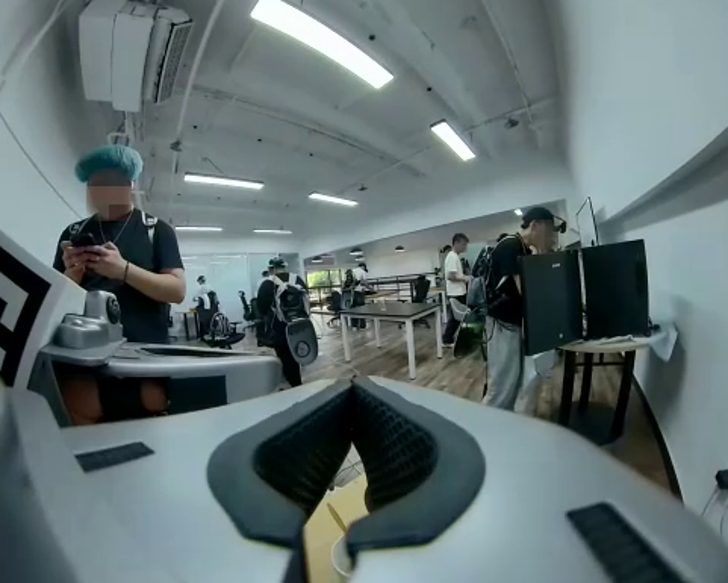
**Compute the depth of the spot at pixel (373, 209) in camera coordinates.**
roughly 575 centimetres

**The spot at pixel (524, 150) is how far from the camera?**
roughly 318 centimetres

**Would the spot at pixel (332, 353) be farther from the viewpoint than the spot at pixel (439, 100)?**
yes

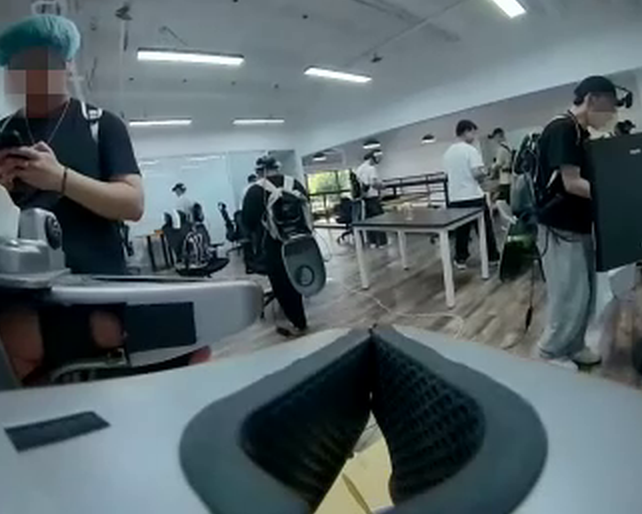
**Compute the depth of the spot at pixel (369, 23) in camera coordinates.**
roughly 354 centimetres

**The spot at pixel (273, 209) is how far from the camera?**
roughly 225 centimetres

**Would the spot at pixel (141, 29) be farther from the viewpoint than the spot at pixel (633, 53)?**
yes

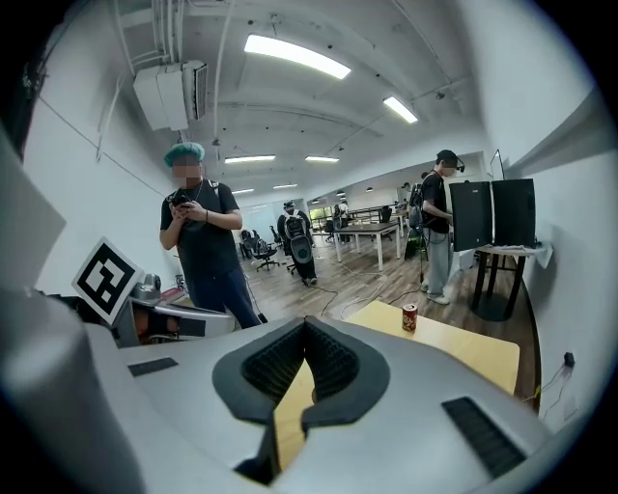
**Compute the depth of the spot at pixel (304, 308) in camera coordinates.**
roughly 188 centimetres

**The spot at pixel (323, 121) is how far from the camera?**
roughly 314 centimetres

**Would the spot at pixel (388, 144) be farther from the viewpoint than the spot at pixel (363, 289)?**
yes

